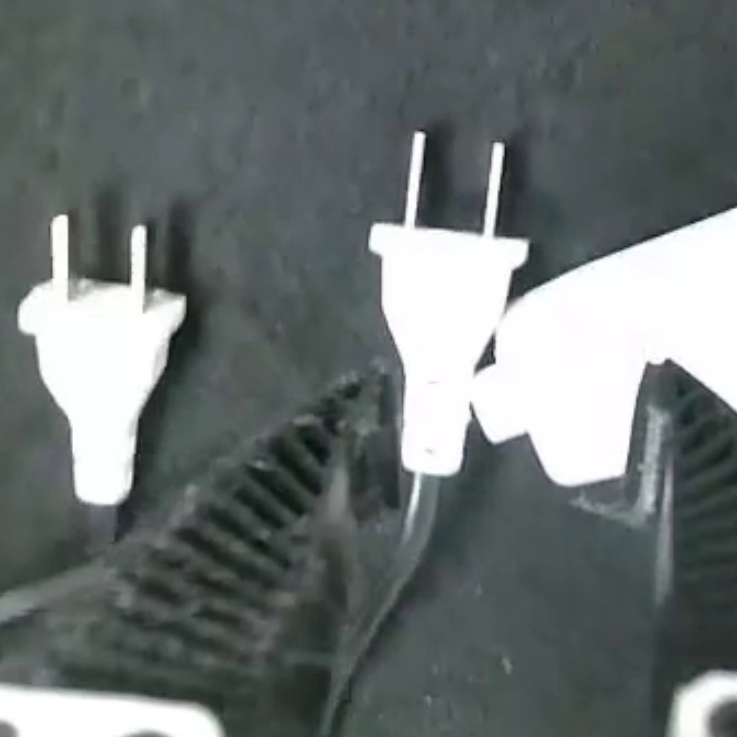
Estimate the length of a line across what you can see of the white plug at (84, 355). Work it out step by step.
Physical size ~ 2.0 cm
Endpoints: (35, 340), (158, 378)
Apparent size = sqrt((158 - 35)**2 + (378 - 340)**2) = 129 px
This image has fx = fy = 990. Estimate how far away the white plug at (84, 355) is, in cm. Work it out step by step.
Distance = focal length * physical size / apparent size = 990 * 2.0 / 129 = 15.3 cm
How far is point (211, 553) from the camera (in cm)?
9.4
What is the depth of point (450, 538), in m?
0.18
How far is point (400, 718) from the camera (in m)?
0.20
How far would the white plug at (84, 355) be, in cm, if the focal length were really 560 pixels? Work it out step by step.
Distance = focal length * physical size / apparent size = 560 * 2.0 / 129 = 8.7 cm
